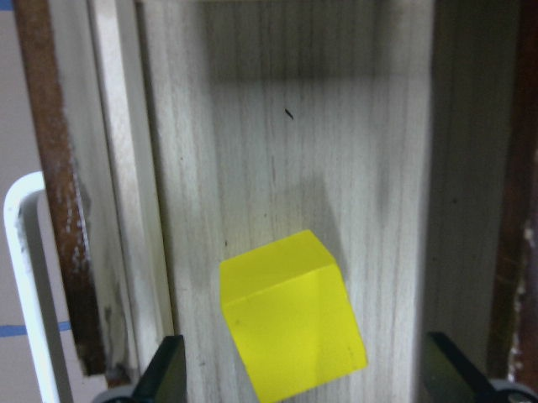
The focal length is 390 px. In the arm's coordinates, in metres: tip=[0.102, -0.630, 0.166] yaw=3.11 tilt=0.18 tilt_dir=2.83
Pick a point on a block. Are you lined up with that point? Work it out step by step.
Block: at (290, 315)
Going straight down, the gripper lands at: (301, 342)
Error right in the picture ≈ -0.005 m
Error up in the picture ≈ 0.014 m
Picture right, in the arm's axes = (cos(yaw), sin(yaw)) = (cos(3.11), sin(3.11)) = (-1.000, 0.032)
Picture up, in the arm's axes = (-sin(yaw), cos(yaw)) = (-0.032, -1.000)
Move = error right × picture right + error up × picture up = -0.005 × (-1.000, 0.032) + 0.014 × (-0.032, -1.000) = (0.005, -0.014) m
Target = tip + move = (0.102, -0.630) + (0.005, -0.014) = (0.107, -0.644) m
Distance to move = √(0.005² + (-0.014)²) = 0.015 m
Lined up (within 0.02 m)? 0.015 < 0.02, so yes
